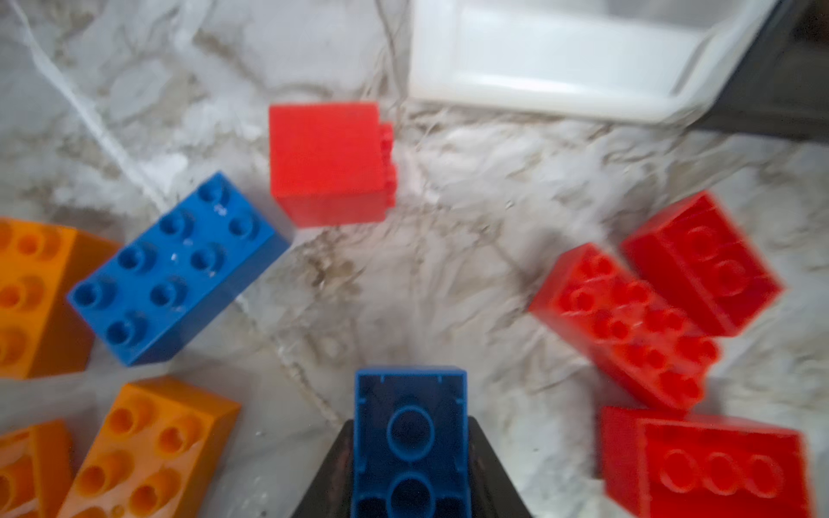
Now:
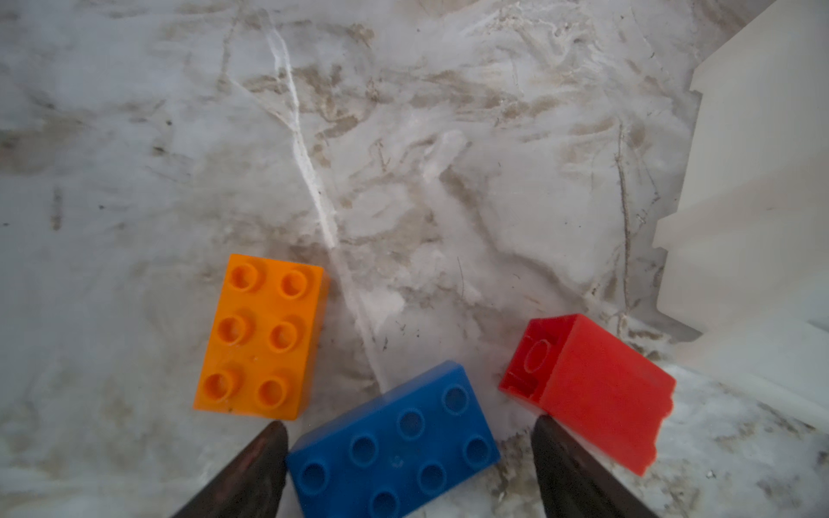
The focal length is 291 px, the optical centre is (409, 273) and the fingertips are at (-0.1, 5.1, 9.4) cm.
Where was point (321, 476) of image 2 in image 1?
[97, 293]
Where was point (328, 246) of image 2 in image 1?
[97, 135]
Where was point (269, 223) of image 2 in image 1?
[29, 133]
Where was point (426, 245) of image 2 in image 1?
[195, 104]
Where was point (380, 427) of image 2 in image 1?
[149, 238]
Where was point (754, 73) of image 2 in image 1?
out of view
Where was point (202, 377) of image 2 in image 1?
out of view
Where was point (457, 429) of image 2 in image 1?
[221, 217]
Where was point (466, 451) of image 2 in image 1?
[229, 228]
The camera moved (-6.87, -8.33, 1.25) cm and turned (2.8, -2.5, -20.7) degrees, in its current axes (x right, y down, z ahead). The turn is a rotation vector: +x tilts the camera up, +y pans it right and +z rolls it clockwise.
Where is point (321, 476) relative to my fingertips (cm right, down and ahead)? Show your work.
Match in image 1: (97, 293)
Lens distortion: small
Without the rotation = (97, 293) rotated by (-2.8, 2.5, 20.7) degrees = (134, 202)
Shift in y = 202 − 476 = -274 px
Pixels from centre = 202 − 273 = -71 px
Depth = (focal length × move down − pixels from centre × move ahead) / shift = (291 × (-8.33) − (-71) × 1.25) / (-274) = (-2424.03 − (-88.75)) / (-274) = -2335.28 / (-274) = 8.5 cm
Right of the camera ≈ -2.6 cm
Down from the camera ≈ 5.6 cm
From the fingertips = (right, down, depth) − fingertips = (-2.6, 5.6, 8.5) − (-0.1, 5.1, 9.4) = (-2.5, 0.5, -0.9) cm
Would the fingertips close on that exact spot? maybe
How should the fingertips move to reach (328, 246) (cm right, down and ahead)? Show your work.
Match in image 1: (97, 135)
Lens distortion: small
Without the rotation = (97, 135) rotated by (-2.8, 2.5, 20.7) degrees = (192, 65)
Shift in y = 65 − 246 = -181 px
Pixels from centre = 65 − 273 = -208 px
Depth = (focal length × move down − pixels from centre × move ahead) / shift = (291 × (-8.33) − (-208) × 1.25) / (-181) = (-2424.03 − (-260)) / (-181) = -2164.03 / (-181) = 12.0 cm
Right of the camera = (x − centre x) × depth / focal length = (328 − 409) × 12.0 / 291 = -3.3 cm
Down from the camera = (y − centre y) × depth / focal length = (246 − 273) × 12.0 / 291 = -1.1 cm
From the fingertips = (right, down, depth) − fingertips = (-3.3, -1.1, 12.0) − (-0.1, 5.1, 9.4) = (-3.2, -6.2, 2.6) cm
Would the fingertips close on that exact spot? no
